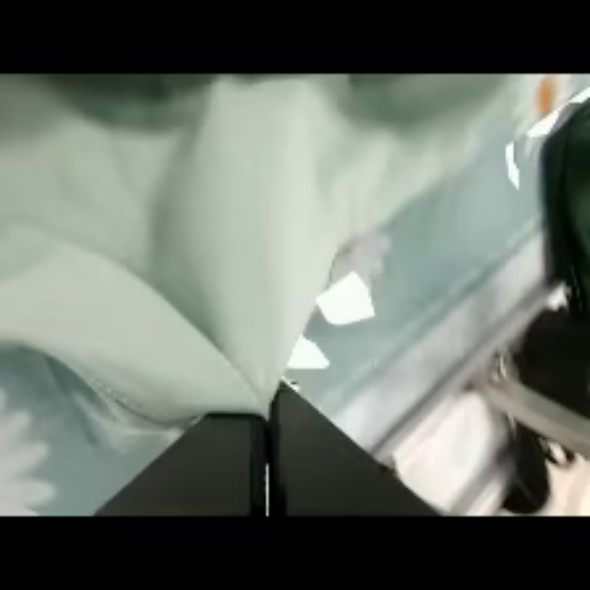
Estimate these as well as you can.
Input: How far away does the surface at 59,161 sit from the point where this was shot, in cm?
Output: Approx. 33.4 centimeters
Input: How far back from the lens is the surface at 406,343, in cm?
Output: Approx. 55.4 centimeters
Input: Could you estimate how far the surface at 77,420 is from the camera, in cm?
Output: Approx. 36.6 centimeters
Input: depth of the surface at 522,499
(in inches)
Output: Approx. 26.7 inches
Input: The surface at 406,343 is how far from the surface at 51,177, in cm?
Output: Approx. 33.8 centimeters
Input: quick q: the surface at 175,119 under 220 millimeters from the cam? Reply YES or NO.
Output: NO
